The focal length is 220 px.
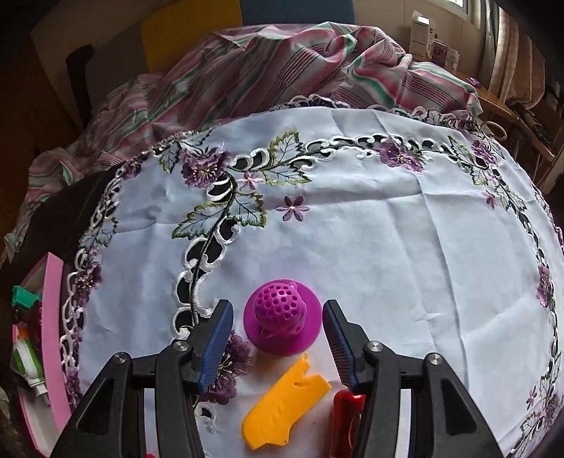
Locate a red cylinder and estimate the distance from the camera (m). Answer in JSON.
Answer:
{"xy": [344, 419], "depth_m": 0.096}

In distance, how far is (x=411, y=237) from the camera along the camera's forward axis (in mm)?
166

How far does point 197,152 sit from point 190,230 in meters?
0.121

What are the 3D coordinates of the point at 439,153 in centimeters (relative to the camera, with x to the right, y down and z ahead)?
(21.8, -12.6, 21.2)

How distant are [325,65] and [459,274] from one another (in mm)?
363

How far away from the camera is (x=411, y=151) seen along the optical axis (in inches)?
8.48

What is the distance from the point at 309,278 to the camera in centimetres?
16.3

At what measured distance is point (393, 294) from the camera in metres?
0.148

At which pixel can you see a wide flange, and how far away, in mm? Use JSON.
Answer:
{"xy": [282, 322], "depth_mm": 115}

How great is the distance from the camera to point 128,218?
0.701 ft

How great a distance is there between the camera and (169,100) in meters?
0.396

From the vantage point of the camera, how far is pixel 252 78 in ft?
1.048

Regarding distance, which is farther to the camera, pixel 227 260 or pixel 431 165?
pixel 431 165

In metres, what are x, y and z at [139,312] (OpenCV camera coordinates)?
(-0.124, 0.059, 0.160)

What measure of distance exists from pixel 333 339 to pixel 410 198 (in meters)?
0.167

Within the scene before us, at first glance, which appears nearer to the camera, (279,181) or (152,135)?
(279,181)

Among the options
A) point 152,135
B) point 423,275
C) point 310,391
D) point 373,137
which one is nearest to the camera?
point 310,391

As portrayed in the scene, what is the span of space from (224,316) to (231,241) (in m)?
0.094

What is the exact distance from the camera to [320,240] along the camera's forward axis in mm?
176
